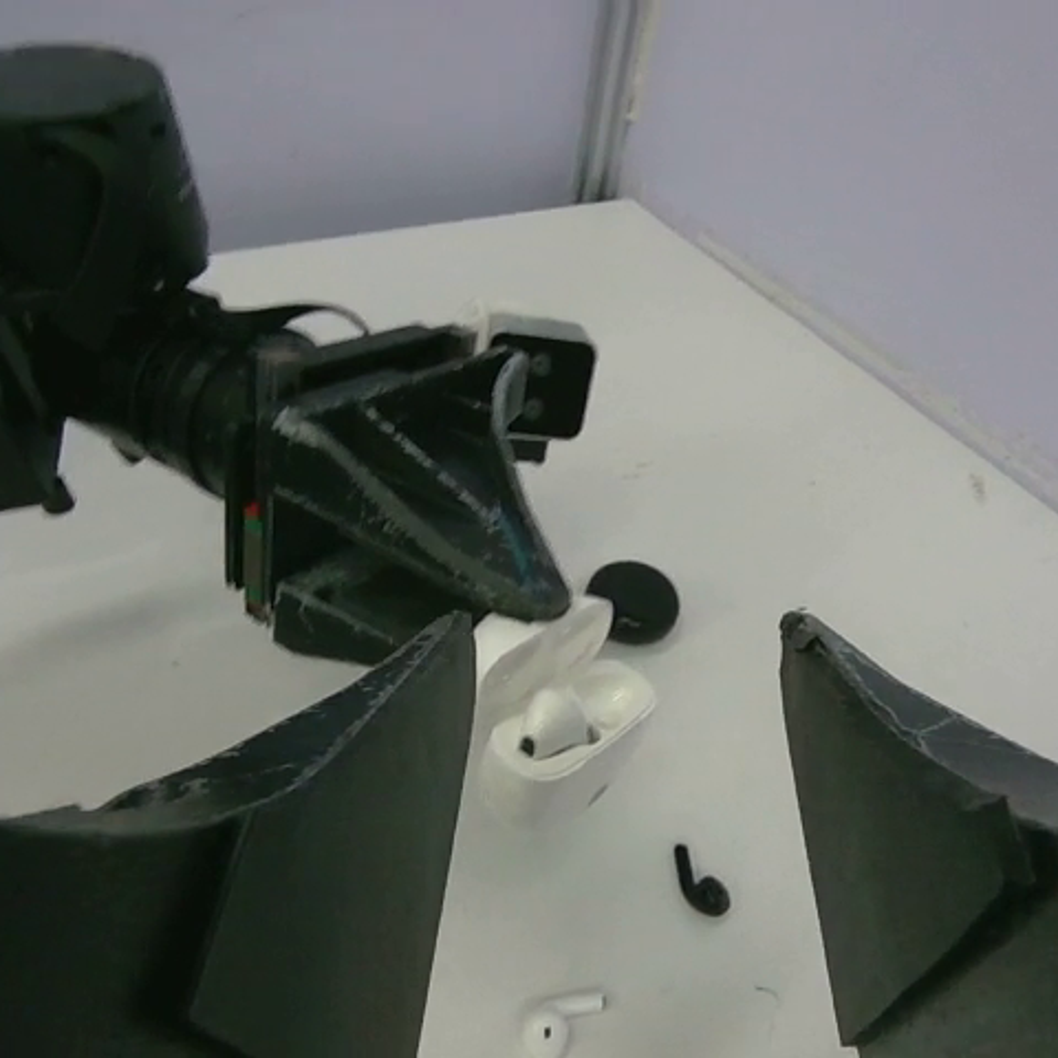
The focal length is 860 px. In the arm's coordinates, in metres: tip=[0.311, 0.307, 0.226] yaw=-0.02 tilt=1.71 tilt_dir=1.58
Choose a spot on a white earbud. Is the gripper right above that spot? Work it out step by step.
White earbud: pixel (554, 721)
Going straight down, the gripper lands at: (578, 793)
Gap right in the picture: about -0.007 m
Gap up in the picture: about 0.012 m
Picture right, in the arm's axes = (cos(yaw), sin(yaw)) = (cos(-0.02), sin(-0.02)) = (1.000, -0.020)
Picture up, in the arm's axes = (-sin(yaw), cos(yaw)) = (0.020, 1.000)
Move = gap right * picture right + gap up * picture up = -0.007 * (1.000, -0.020) + 0.012 * (0.020, 1.000) = (-0.007, 0.012) m
Goal = tip + move = (0.311, 0.307) + (-0.007, 0.012) = (0.304, 0.319) m
Length of the move = sqrt((-0.007)^2 + 0.012^2) = 0.014 m
Lined up (within 0.02 m)? 0.014 < 0.02, so yes
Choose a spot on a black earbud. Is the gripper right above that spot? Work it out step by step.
Black earbud: pixel (706, 893)
Going straight down, the gripper lands at: (578, 793)
Gap right in the picture: about 0.073 m
Gap up in the picture: about 0.053 m (measured in the arm's xy plane; from this camera angle, the point appears below the landing spot)
Picture right, in the arm's axes = (cos(yaw), sin(yaw)) = (cos(-0.02), sin(-0.02)) = (1.000, -0.020)
Picture up, in the arm's axes = (-sin(yaw), cos(yaw)) = (0.020, 1.000)
Move = gap right * picture right + gap up * picture up = 0.073 * (1.000, -0.020) + 0.053 * (0.020, 1.000) = (0.074, 0.052) m
Goal = tip + move = (0.311, 0.307) + (0.074, 0.052) = (0.385, 0.359) m
Length of the move = sqrt(0.074^2 + 0.052^2) = 0.090 m
Lined up (within 0.02 m)? 0.090 >= 0.02, so no
